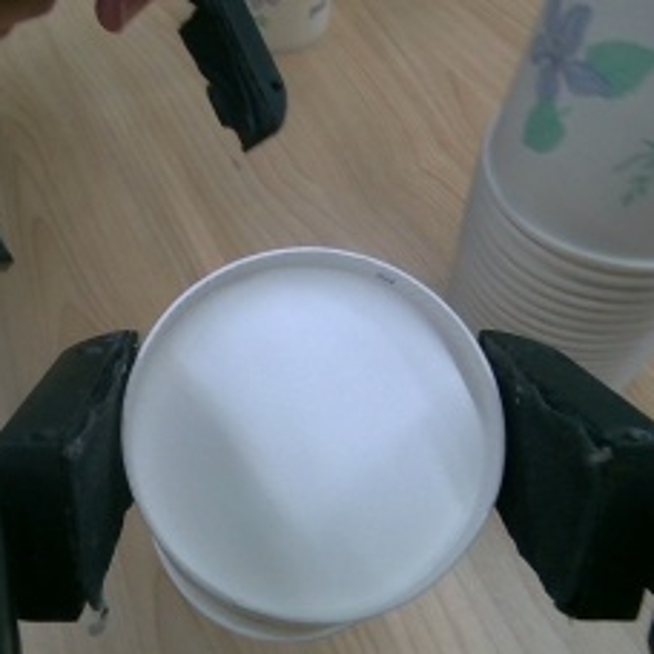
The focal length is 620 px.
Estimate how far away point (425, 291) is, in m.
0.090
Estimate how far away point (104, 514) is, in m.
0.080
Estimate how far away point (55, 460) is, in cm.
6.8
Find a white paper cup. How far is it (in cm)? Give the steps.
Position in the image: (311, 434)
Opposite edges: (235, 266), (392, 607)
Span in the image = √((392 - 235)² + (607 - 266)²) = 375 px
Physical span ≈ 5.1 cm
Depth = focal length · physical span / span in the image = 620 · 5.1 / 375 = 8.4 cm
